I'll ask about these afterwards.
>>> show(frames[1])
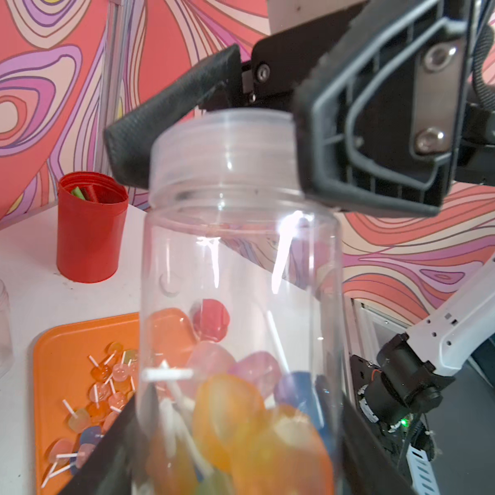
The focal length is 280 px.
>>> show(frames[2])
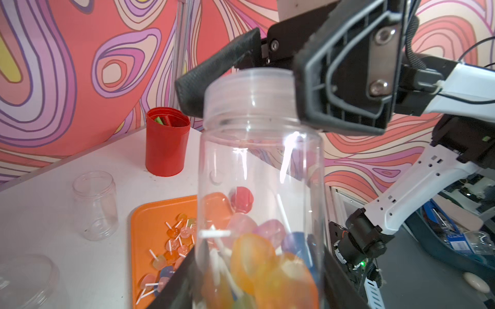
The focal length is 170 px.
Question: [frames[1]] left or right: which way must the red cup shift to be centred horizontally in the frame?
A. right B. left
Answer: A. right

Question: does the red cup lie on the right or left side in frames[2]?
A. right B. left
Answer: B. left

